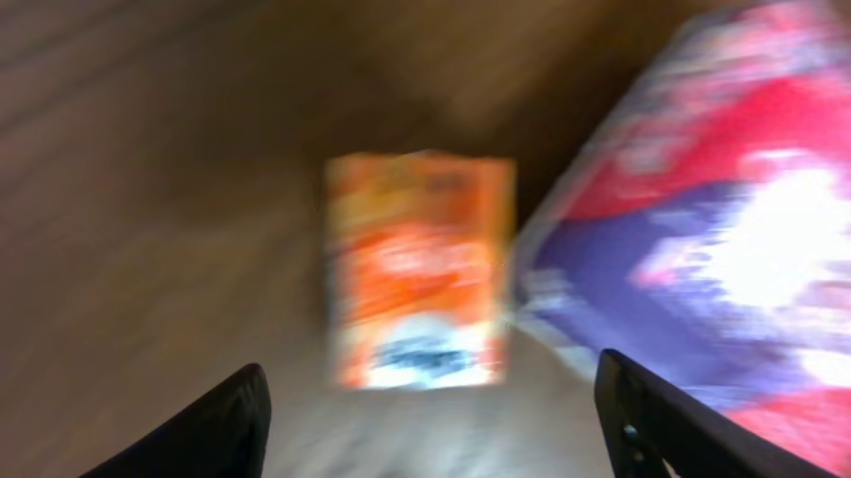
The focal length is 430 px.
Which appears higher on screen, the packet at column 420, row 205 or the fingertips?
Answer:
The packet at column 420, row 205
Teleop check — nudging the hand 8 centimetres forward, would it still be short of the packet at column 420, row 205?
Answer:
Nope
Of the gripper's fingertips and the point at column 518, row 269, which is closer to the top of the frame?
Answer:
The point at column 518, row 269
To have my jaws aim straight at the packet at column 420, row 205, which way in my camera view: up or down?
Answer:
Up
